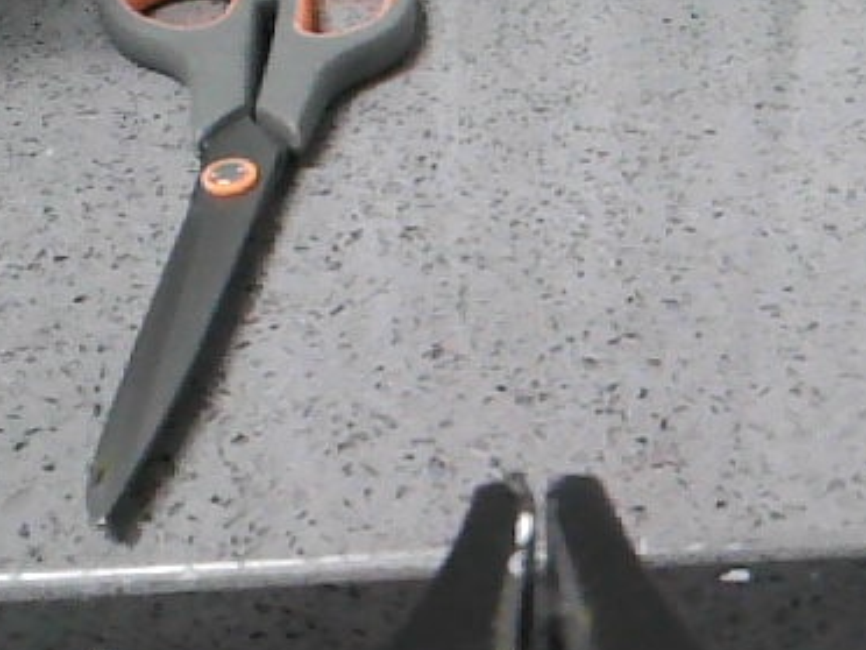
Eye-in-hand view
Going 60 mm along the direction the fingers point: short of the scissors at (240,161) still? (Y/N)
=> Y
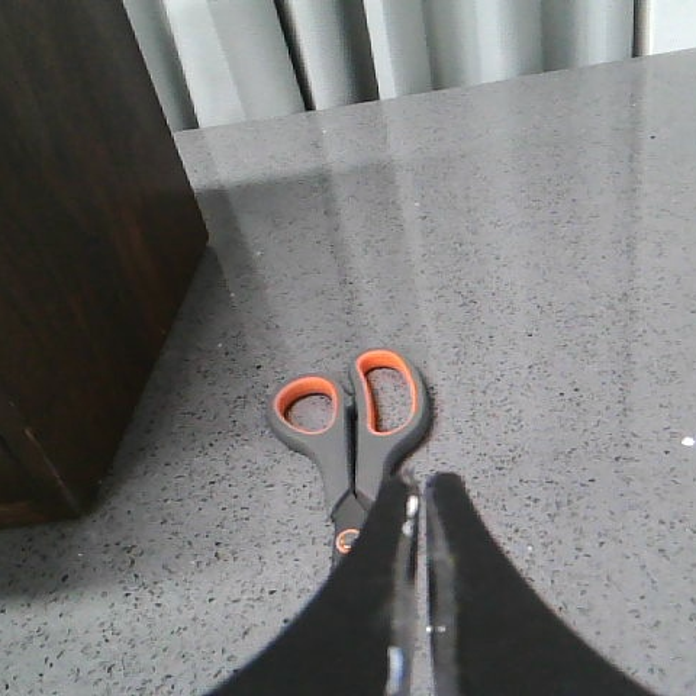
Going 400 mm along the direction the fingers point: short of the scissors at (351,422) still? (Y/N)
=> N
